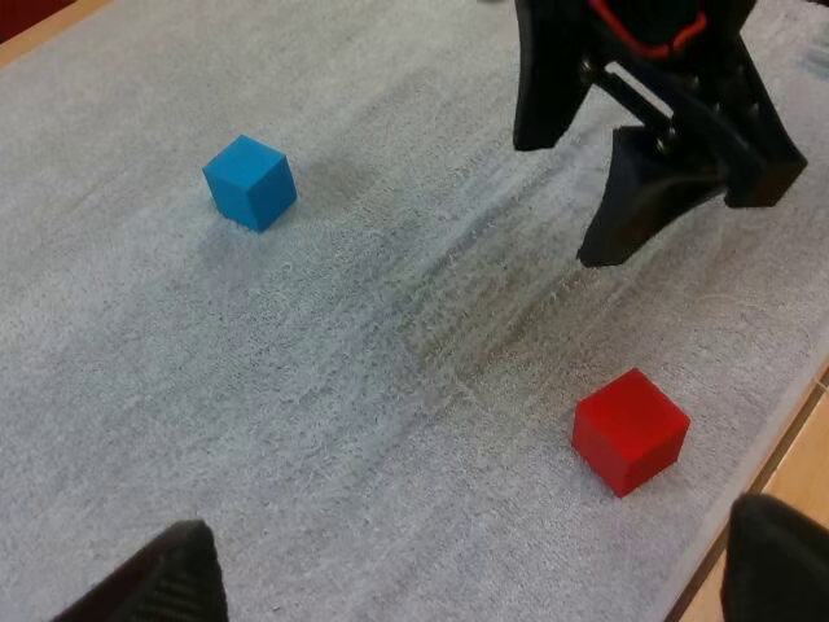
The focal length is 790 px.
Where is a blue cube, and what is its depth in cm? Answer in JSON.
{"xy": [249, 182], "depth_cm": 50.6}
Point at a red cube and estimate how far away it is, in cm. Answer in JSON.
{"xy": [631, 432], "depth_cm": 38.0}
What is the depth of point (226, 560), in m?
0.399
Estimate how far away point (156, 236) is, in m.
0.541
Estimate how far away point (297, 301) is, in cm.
49.7
